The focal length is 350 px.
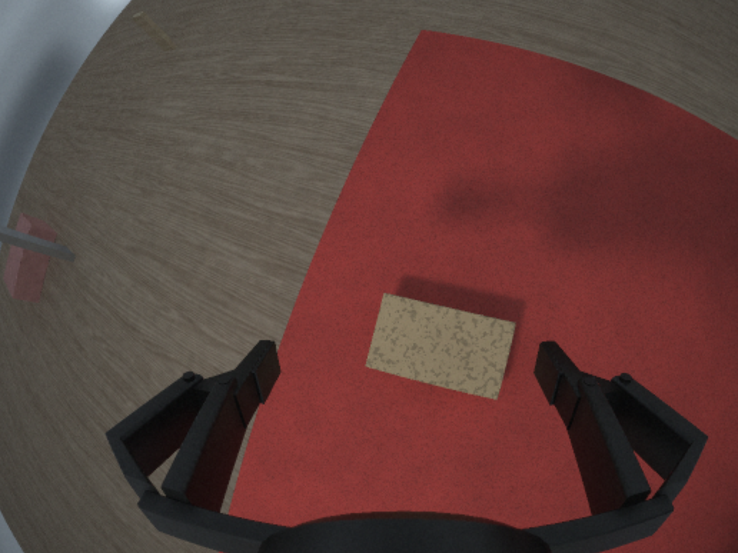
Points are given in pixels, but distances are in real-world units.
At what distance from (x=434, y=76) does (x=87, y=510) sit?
2.831 m

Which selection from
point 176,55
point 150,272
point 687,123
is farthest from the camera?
point 176,55

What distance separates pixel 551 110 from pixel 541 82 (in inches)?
1.76

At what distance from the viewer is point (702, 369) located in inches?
9.23

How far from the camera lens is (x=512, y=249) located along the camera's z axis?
31.4cm

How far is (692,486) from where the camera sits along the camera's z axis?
0.209m

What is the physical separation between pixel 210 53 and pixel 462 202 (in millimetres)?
2163

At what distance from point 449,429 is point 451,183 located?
9.53 inches

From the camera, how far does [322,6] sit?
1533 mm

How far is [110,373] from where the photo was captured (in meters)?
1.453

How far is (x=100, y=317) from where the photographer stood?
5.041 ft

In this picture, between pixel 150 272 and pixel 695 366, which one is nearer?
pixel 695 366

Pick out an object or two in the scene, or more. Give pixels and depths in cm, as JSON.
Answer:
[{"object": "box", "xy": [441, 346], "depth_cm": 27.7}]

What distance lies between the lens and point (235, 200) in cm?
138.9

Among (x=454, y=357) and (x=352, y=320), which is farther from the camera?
(x=352, y=320)

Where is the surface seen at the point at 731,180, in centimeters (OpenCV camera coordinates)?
(44.0, -12.0, 24.9)

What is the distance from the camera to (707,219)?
25.6 cm

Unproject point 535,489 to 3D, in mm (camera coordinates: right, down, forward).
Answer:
(156, 206, 265)
